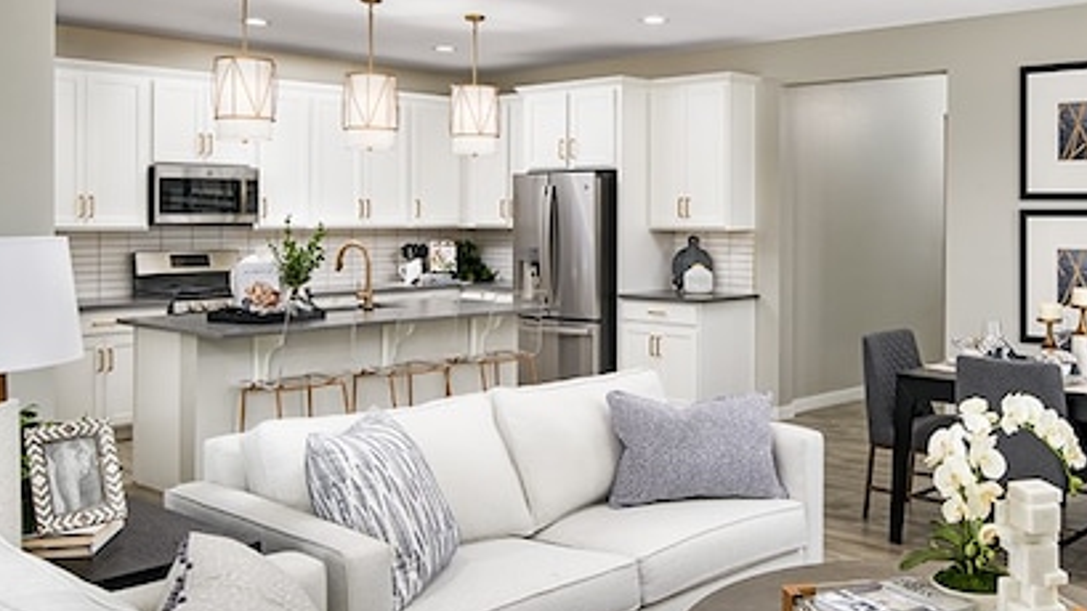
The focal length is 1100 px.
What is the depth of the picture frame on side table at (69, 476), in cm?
245.1
